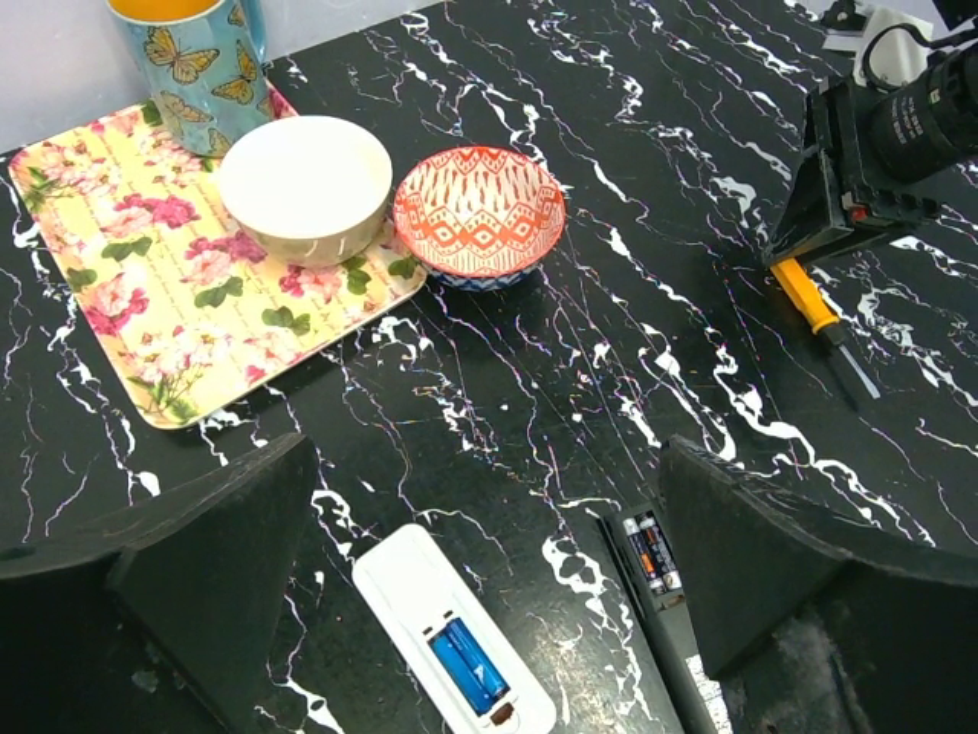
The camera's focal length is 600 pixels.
If a text caption were centered exactly between the black remote seen at column 660, row 604 and the blue battery seen at column 466, row 667, on which side of the caption would the blue battery seen at column 466, row 667 be: left or right? Left
If the blue battery seen at column 466, row 667 tows the black remote seen at column 660, row 604 behind it, which way is the pair heading in the image, left or right? Left
